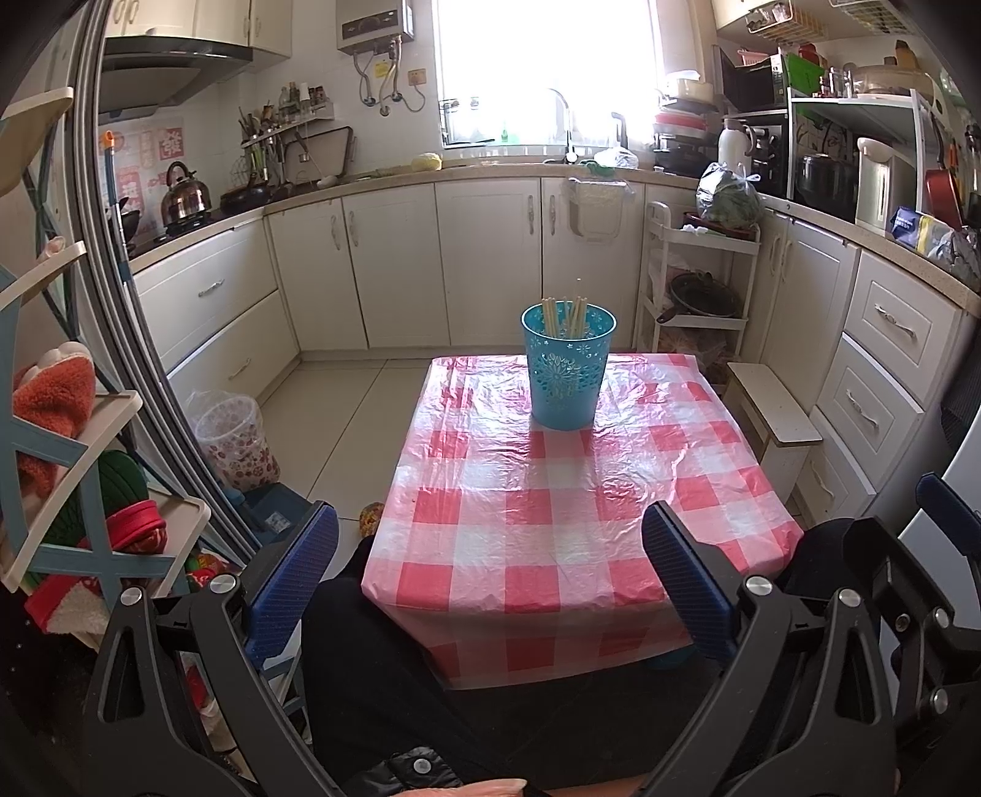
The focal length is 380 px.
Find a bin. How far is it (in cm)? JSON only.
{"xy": [236, 439], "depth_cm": 88.1}
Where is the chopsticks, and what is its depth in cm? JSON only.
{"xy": [580, 318], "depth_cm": 55.1}
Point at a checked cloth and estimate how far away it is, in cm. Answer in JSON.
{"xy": [552, 552], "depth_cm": 38.3}
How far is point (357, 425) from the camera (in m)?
1.286
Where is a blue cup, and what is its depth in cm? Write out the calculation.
Pixel: (568, 368)
Edges: (528, 366), (604, 367)
Size in pixels = sqrt((604 - 528)^2 + (367 - 366)^2) = 76 px
Physical size ≈ 10.6 cm
Distance = focal length * physical size / size in pixels = 380 * 10.6 / 76 = 53.0 cm
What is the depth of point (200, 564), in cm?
42.7
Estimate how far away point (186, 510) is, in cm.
33.0
